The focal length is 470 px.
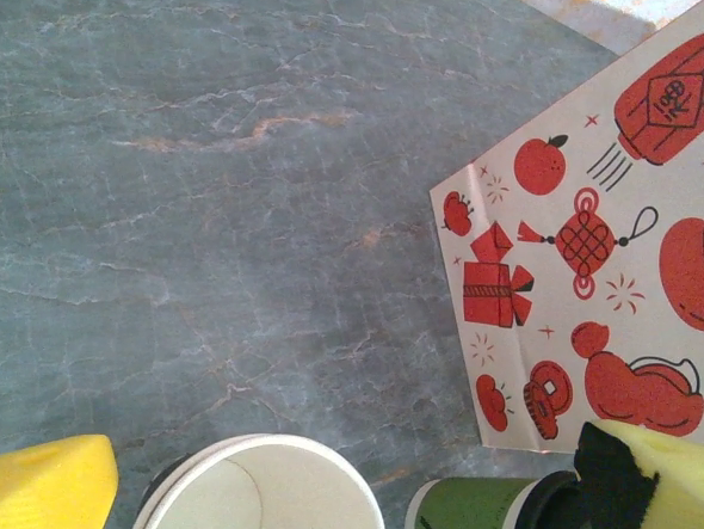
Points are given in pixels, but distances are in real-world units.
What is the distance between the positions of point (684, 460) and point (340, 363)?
0.841 ft

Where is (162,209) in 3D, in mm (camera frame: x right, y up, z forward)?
(-118, 34, 289)

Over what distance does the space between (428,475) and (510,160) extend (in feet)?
0.74

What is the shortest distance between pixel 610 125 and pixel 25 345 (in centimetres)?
33.4

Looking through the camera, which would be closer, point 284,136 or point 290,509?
point 290,509

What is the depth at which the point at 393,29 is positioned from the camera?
438 mm

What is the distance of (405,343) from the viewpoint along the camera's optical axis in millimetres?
350

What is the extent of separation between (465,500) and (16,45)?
1.237 feet

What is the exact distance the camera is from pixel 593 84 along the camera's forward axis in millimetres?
270

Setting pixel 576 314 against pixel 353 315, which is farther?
pixel 353 315

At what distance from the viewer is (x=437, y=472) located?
333 millimetres

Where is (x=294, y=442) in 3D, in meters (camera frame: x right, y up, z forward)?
(-0.020, -0.062, 0.163)

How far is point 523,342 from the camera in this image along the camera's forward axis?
1.064 feet

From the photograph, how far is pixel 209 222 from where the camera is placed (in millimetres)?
302

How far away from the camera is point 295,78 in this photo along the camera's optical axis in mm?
368

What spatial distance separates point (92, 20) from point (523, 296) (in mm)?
338

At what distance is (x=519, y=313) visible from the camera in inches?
12.85

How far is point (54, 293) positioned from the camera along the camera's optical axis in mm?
248

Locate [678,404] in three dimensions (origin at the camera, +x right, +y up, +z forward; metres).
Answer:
(0.163, -0.070, 0.236)

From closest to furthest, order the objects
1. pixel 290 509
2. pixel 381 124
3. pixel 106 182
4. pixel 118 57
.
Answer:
pixel 290 509 → pixel 106 182 → pixel 118 57 → pixel 381 124

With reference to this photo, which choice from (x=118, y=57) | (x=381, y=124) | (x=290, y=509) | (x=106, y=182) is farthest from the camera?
(x=381, y=124)

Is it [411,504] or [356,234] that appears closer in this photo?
[411,504]

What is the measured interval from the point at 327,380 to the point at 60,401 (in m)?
0.15
